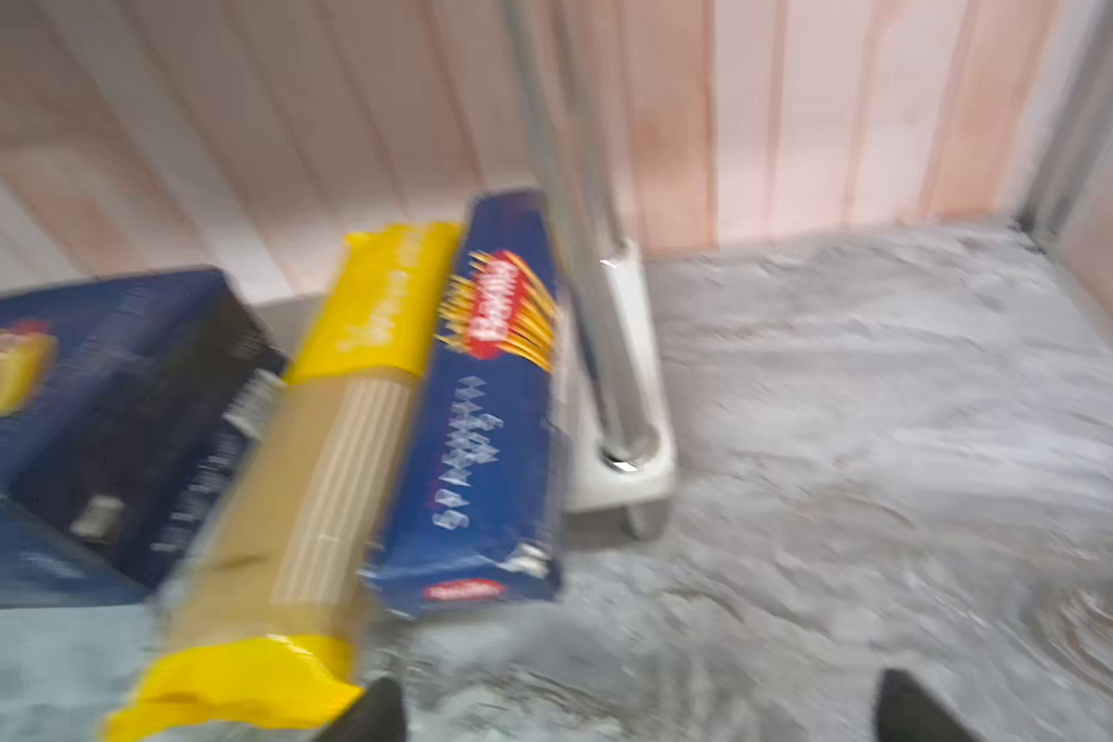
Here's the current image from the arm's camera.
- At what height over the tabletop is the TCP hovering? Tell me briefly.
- The drop is 159 millimeters.
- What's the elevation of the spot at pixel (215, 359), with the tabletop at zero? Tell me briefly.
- Its height is 109 millimeters.
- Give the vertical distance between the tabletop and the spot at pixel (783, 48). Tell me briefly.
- It's 127 millimeters up.
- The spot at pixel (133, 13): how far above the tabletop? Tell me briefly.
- It's 215 millimeters up.
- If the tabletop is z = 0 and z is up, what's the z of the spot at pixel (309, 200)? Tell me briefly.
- Its height is 72 millimeters.
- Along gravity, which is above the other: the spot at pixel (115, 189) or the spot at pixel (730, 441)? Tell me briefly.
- It's the spot at pixel (115, 189).
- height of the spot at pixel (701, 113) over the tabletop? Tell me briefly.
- Its height is 94 millimeters.
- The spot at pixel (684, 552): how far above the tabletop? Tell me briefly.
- Its height is 0 millimeters.
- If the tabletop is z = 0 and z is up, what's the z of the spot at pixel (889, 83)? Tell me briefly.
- Its height is 93 millimeters.
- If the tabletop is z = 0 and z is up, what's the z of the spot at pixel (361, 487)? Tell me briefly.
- It's 90 millimeters up.
